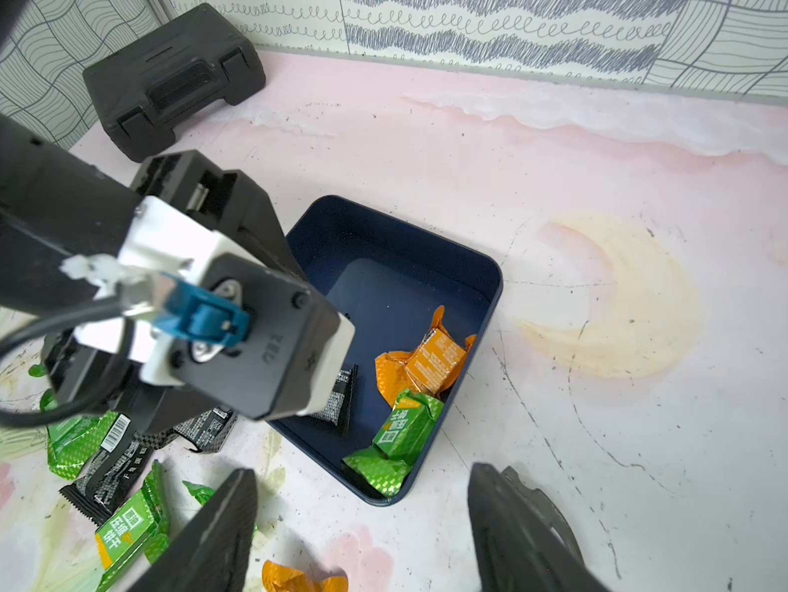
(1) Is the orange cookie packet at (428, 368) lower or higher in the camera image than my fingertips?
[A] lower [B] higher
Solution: B
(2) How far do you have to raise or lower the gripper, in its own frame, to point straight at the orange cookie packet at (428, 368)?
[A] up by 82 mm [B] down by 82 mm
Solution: B
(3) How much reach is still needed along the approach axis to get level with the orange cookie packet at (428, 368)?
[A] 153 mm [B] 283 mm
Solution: A
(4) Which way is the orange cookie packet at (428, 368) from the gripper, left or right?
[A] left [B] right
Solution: B
